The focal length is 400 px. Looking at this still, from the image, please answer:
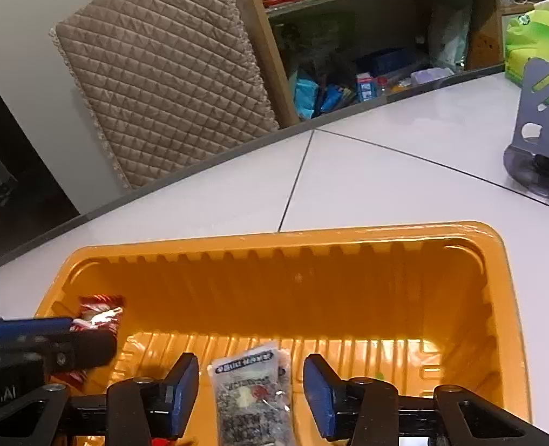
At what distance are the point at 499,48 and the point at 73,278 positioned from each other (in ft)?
3.500

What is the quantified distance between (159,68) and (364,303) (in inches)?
33.62

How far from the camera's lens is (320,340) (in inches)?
9.37

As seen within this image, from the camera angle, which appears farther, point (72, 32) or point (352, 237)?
point (72, 32)

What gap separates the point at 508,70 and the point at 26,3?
1170mm

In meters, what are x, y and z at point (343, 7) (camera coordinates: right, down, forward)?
(0.216, -0.669, 1.110)

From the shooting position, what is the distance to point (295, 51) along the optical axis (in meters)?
1.080

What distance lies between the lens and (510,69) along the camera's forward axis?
40.2cm

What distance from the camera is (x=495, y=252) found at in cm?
17.0

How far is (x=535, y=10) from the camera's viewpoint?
34.3 centimetres

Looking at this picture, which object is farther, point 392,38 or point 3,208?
point 3,208

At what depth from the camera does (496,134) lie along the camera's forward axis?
0.347 meters

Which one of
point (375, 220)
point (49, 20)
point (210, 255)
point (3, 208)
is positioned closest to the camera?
point (210, 255)

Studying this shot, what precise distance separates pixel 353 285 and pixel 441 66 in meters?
1.037

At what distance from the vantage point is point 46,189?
233.9 cm

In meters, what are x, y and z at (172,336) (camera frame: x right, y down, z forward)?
(-0.072, 0.079, 0.271)

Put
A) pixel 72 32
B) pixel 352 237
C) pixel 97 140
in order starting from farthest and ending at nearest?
1. pixel 97 140
2. pixel 72 32
3. pixel 352 237

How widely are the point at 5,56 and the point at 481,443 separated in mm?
1336

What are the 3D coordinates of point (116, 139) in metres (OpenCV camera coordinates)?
(-0.395, -0.218, 0.952)

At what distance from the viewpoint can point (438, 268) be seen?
0.194 m

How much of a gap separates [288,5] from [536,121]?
1.992 feet

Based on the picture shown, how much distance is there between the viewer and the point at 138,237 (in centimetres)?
37.4

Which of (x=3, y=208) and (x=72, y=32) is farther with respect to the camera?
(x=3, y=208)
